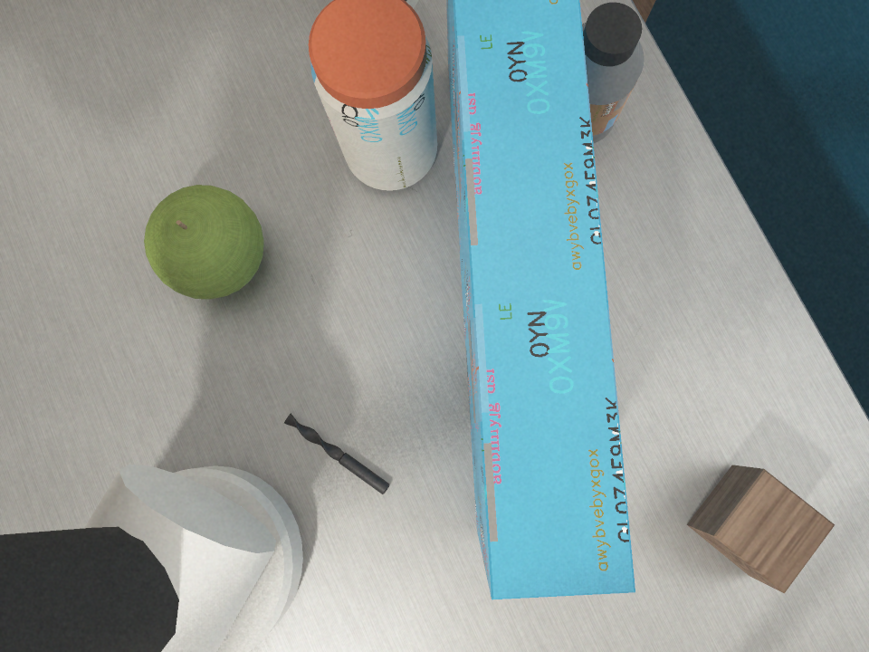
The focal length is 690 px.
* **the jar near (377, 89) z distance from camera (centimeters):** 33.5
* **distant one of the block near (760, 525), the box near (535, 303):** block
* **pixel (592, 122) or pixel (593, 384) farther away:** pixel (592, 122)
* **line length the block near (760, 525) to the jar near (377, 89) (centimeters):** 30.9
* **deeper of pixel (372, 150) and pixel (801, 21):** pixel (801, 21)
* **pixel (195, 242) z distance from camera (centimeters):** 39.7
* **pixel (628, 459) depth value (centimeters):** 43.4
